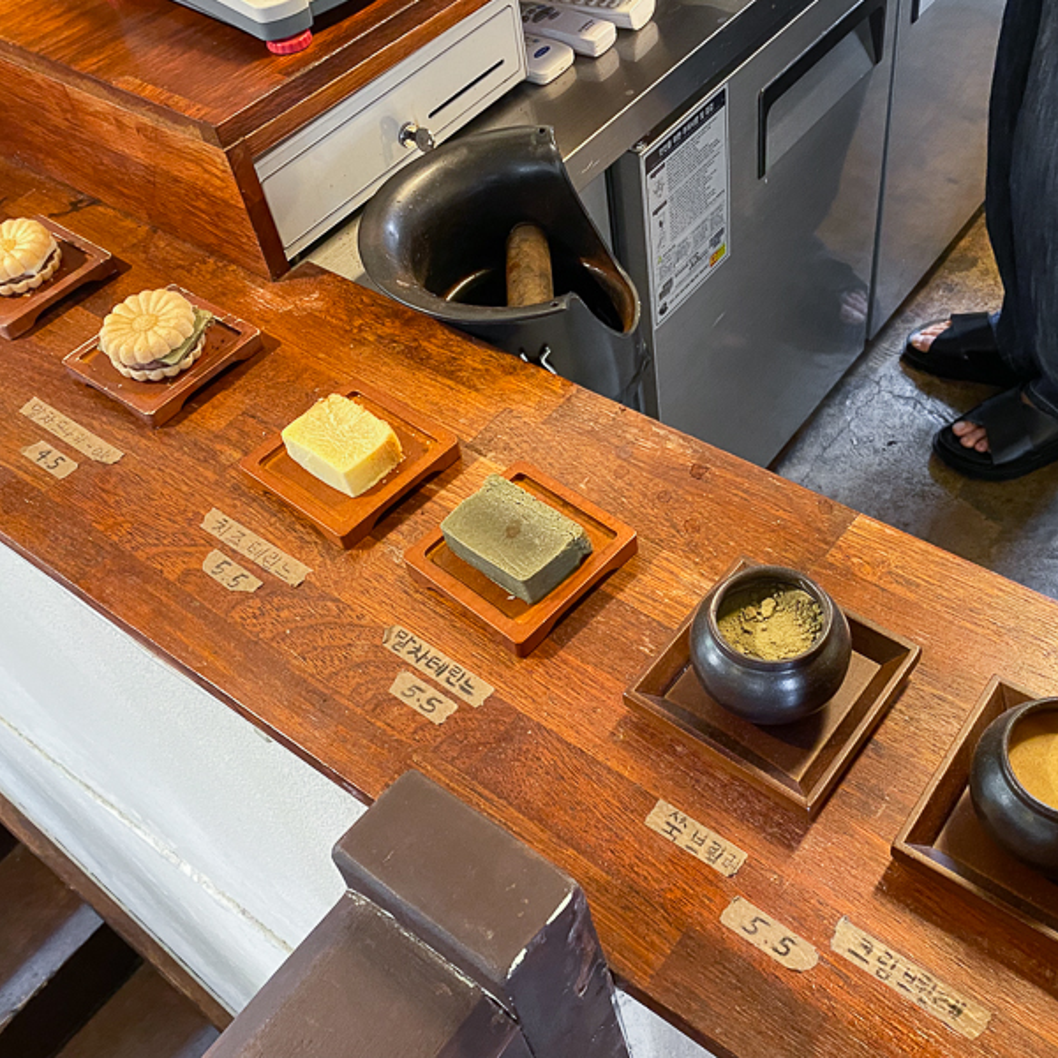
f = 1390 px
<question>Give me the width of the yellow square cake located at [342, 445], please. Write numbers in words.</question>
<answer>seventy-three millimetres</answer>
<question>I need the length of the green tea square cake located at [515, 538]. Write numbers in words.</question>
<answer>seventy-eight millimetres</answer>
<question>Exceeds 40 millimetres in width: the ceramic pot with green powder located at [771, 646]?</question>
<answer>yes</answer>
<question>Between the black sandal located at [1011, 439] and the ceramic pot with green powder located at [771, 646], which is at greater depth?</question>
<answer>the black sandal</answer>
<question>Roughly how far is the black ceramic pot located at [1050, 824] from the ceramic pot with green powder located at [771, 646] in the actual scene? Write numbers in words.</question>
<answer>one hundred sixty-six millimetres</answer>
